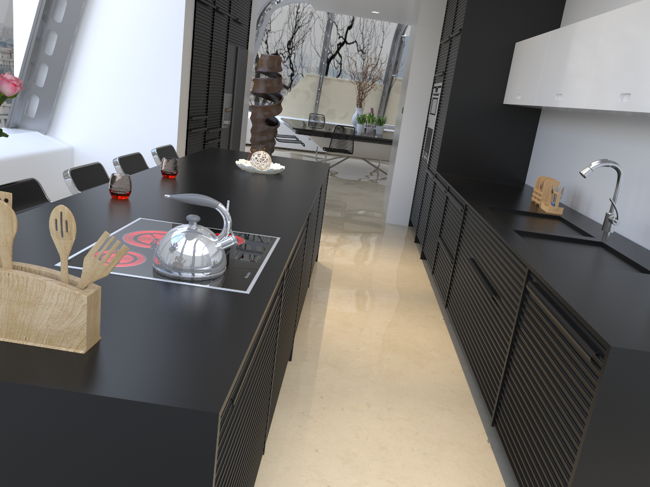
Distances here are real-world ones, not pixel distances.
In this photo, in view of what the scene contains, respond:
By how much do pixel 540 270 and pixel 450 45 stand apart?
3.78 m

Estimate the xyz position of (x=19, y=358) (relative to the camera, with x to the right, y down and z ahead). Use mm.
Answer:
(-594, 224, 1096)

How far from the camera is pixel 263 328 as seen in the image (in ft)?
5.00

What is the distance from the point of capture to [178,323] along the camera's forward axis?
52.9 inches

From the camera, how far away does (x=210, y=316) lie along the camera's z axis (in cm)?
140

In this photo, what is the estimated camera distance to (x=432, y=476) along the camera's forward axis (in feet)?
7.43

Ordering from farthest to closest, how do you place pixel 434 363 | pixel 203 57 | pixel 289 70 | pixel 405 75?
1. pixel 289 70
2. pixel 405 75
3. pixel 203 57
4. pixel 434 363

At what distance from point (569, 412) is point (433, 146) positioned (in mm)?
4075

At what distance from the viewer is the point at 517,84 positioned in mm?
4618

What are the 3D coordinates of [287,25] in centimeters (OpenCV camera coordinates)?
(-82, -471, 1216)

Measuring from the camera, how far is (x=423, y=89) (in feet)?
20.8

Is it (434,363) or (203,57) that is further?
(203,57)

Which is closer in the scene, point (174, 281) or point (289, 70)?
point (174, 281)

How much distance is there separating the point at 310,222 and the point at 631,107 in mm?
1659

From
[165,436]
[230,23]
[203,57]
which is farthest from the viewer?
[230,23]

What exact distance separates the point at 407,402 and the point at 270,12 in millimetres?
10683

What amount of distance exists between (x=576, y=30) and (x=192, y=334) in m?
3.24

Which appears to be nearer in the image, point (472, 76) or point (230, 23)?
point (472, 76)

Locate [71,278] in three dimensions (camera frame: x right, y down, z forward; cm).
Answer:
(-52, 7, 117)

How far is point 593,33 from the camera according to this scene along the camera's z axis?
3.18 metres

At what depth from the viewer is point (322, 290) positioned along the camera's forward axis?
4.19 m

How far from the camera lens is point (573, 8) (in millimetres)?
4537

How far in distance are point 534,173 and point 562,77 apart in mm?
1439
